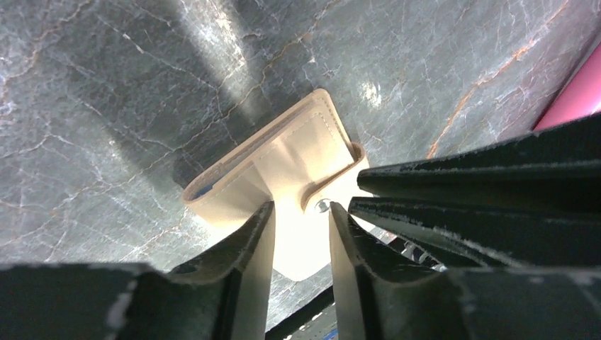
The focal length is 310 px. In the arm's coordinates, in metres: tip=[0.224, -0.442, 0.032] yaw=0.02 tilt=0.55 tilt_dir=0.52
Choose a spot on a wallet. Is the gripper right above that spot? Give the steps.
Wallet: pixel (295, 166)
Spot straight below the gripper: (295, 201)
Gap right in the picture: about 0.000 m
Gap up in the picture: about 0.022 m
Picture right, in the arm's axes = (cos(yaw), sin(yaw)) = (cos(0.02), sin(0.02)) = (1.000, 0.020)
Picture up, in the arm's axes = (-sin(yaw), cos(yaw)) = (-0.020, 1.000)
Move = gap right * picture right + gap up * picture up = 0.000 * (1.000, 0.020) + 0.022 * (-0.020, 1.000) = (0.000, 0.022) m
New position = tip + move = (0.224, -0.442) + (0.000, 0.022) = (0.224, -0.420) m
Distance to move = sqrt(0.000^2 + 0.022^2) = 0.022 m
Lined up (within 0.02 m)? 0.022 >= 0.02, so no
